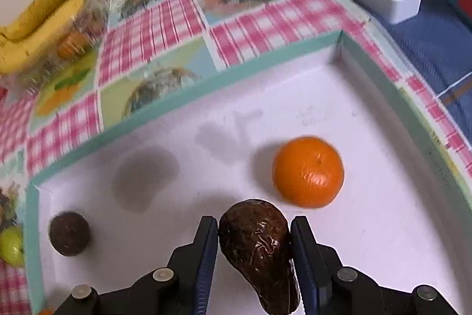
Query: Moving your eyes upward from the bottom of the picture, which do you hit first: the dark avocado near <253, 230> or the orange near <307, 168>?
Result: the dark avocado
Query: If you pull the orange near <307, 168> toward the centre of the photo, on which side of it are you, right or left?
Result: left
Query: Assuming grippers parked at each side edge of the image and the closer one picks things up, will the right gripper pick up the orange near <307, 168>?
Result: yes
